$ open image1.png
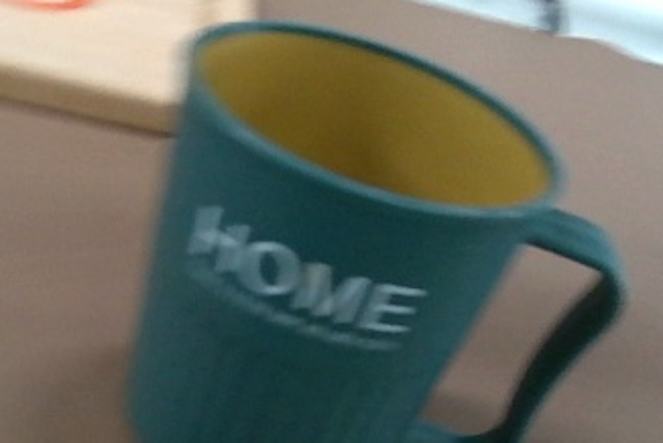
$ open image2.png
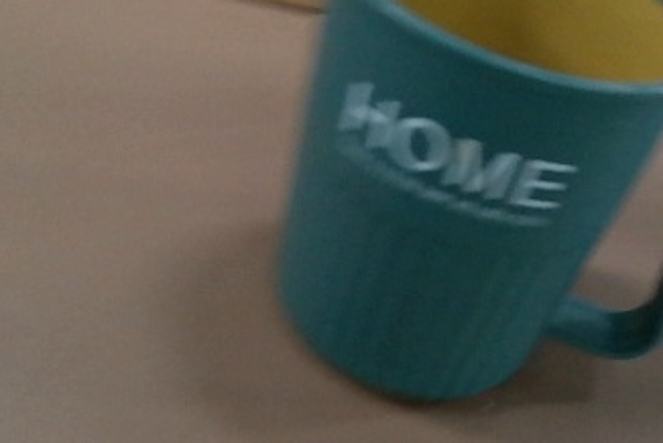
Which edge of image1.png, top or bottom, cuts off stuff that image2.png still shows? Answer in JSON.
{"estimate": "bottom"}
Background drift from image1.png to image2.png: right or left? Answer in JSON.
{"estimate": "right"}
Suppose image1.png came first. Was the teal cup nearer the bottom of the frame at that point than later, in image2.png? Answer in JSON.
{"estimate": "yes"}
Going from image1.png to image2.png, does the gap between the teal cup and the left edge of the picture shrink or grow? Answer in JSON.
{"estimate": "grow"}
